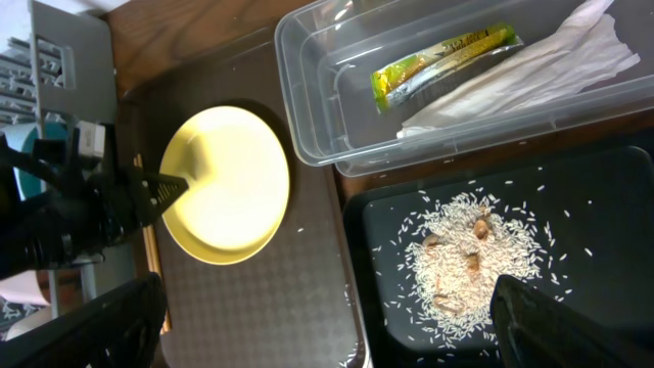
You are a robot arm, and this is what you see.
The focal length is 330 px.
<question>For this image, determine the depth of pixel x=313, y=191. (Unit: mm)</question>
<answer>366 mm from the camera.</answer>
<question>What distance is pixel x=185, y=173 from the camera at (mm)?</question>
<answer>About 426 mm from the camera.</answer>
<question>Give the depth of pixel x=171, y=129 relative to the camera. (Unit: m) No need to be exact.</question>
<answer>About 0.44 m.</answer>
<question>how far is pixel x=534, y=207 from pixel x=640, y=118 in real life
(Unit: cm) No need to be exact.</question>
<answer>Straight line: 11 cm.</answer>
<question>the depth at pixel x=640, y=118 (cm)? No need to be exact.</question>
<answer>Roughly 27 cm from the viewpoint.</answer>
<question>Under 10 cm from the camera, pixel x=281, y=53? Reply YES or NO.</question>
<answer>NO</answer>
